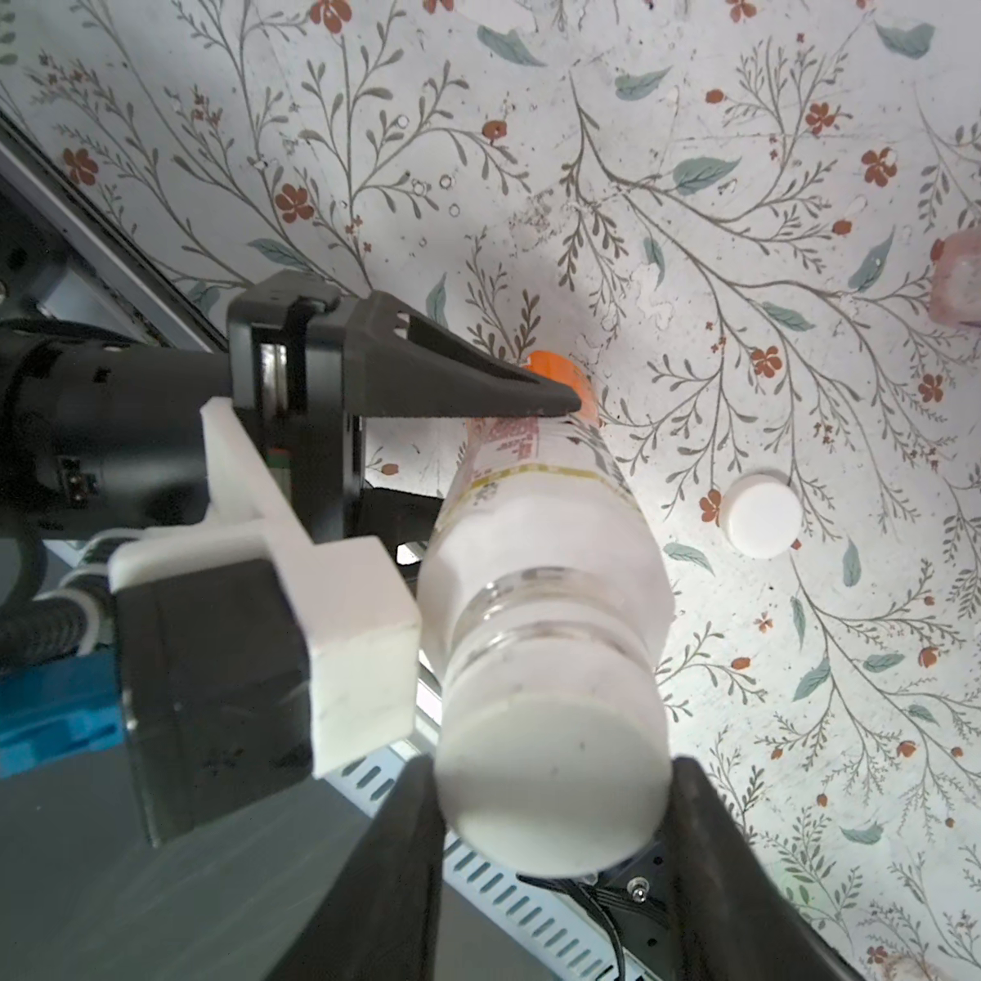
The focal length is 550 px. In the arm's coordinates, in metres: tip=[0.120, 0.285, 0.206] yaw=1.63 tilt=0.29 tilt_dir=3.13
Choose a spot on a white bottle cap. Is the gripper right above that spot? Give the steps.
White bottle cap: at (551, 782)
Where the gripper would land: (556, 793)
Offset right in the picture ≈ -0.001 m
Offset up in the picture ≈ 0.011 m
Picture right, in the arm's axes = (cos(yaw), sin(yaw)) = (cos(1.63), sin(1.63)) = (-0.059, 0.998)
Picture up, in the arm's axes = (-sin(yaw), cos(yaw)) = (-0.998, -0.059)
Move = offset right * picture right + offset up * picture up = -0.001 * (-0.059, 0.998) + 0.011 * (-0.998, -0.059) = (-0.011, -0.002) m
Target = tip + move = (0.120, 0.285) + (-0.011, -0.002) = (0.109, 0.283) m
Distance to move = sqrt((-0.011)^2 + (-0.002)^2) = 0.011 m
Lined up (within 0.02 m)? 0.011 < 0.02, so yes
